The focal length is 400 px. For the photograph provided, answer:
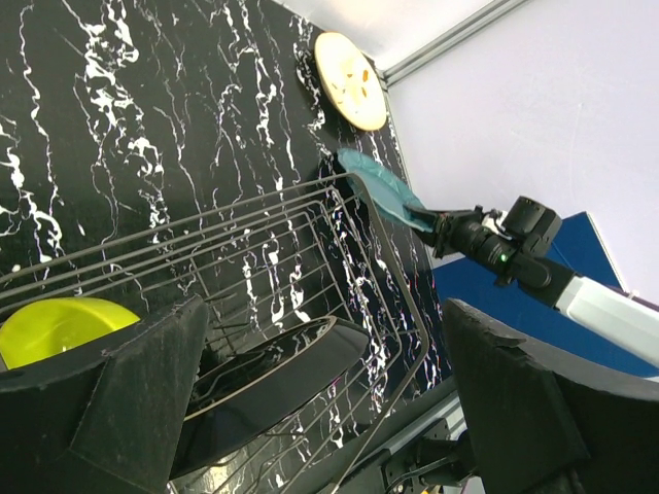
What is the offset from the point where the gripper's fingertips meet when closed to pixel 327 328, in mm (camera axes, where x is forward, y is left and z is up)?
(137, 0, -36)

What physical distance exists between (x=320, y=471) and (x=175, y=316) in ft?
1.45

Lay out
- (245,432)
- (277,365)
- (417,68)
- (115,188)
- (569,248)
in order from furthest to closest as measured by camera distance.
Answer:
(417,68), (569,248), (115,188), (277,365), (245,432)

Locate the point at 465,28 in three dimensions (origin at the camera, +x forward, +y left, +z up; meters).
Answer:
(0.845, -0.286, 0.473)

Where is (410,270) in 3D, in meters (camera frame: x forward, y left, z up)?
(0.768, -0.151, -0.037)

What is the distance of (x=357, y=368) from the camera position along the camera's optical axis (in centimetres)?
57.9

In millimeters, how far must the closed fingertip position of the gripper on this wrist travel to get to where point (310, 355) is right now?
119

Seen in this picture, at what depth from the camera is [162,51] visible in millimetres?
472

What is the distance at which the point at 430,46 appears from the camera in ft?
2.94

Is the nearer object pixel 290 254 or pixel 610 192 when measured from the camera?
pixel 290 254

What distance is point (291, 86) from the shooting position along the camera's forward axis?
2.118 ft

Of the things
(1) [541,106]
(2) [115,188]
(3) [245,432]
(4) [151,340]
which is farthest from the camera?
(1) [541,106]

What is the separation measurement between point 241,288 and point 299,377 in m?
0.24

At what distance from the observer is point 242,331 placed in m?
0.45

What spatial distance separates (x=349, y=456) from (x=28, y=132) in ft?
1.65

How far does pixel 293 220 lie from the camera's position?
1.853ft

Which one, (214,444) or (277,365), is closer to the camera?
(214,444)

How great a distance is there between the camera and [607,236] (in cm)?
72.1

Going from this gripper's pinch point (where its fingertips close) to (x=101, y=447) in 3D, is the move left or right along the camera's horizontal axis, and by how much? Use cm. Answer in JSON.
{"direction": "left", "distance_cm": 4.4}

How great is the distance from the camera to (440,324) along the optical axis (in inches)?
31.41

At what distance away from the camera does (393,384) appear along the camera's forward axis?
2.074 ft

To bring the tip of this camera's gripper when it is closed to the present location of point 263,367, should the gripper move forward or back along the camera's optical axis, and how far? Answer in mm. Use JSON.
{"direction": "forward", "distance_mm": 117}

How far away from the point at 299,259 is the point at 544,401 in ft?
1.57

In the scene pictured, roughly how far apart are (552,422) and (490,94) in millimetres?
892

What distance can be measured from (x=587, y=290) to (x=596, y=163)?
1.139 ft

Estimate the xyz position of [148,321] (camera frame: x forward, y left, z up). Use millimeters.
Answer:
(109, 50, -19)

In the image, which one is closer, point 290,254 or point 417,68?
point 290,254
